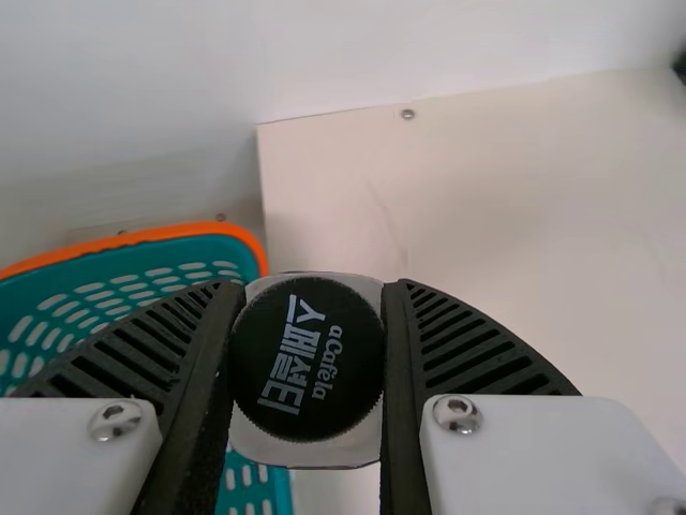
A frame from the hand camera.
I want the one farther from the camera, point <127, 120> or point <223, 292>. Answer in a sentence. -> That's point <127, 120>.
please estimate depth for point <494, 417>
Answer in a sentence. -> Its depth is about 67 mm.
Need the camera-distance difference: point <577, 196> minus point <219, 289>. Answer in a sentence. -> That's about 299 mm.
